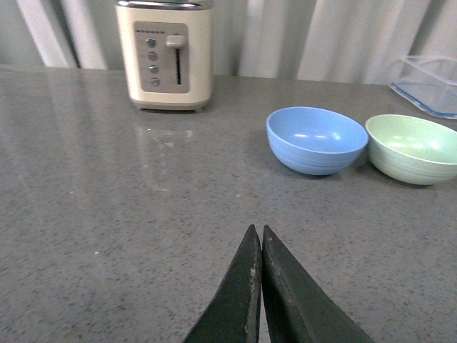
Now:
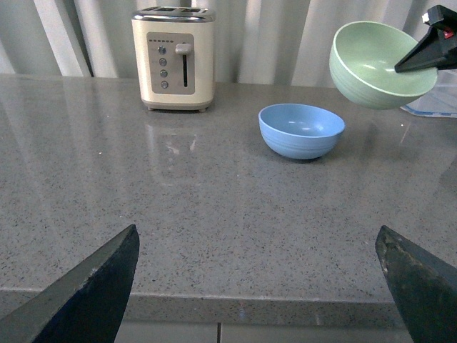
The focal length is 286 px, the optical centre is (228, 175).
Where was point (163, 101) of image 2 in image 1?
[153, 100]
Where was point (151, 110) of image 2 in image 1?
[141, 109]
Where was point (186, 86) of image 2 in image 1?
[179, 84]
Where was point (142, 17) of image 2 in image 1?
[128, 3]
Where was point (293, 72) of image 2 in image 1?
[299, 64]
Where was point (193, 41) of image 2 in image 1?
[187, 32]
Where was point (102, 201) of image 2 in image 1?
[76, 231]
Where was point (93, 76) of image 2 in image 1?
[79, 67]
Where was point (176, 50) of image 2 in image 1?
[168, 43]
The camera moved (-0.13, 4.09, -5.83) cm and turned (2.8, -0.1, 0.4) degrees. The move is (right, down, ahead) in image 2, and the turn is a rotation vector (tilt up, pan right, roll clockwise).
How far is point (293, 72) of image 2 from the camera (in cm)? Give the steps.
Same point in image 1: (299, 64)
Lens distortion: small
Corrected for the turn = (299, 64) rotated by (-2.8, 0.1, -0.4) degrees = (298, 79)
Parallax in y = 79 - 72 = 7 px, too small to triangulate
Depth ≈ 79.5 cm
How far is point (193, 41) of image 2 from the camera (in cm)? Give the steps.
Same point in image 1: (187, 32)
Lens distortion: small
Corrected for the turn = (187, 32) rotated by (-2.8, 0.1, -0.4) degrees = (188, 49)
Parallax in y = 49 - 41 = 8 px, too small to triangulate
Depth ≈ 51.0 cm
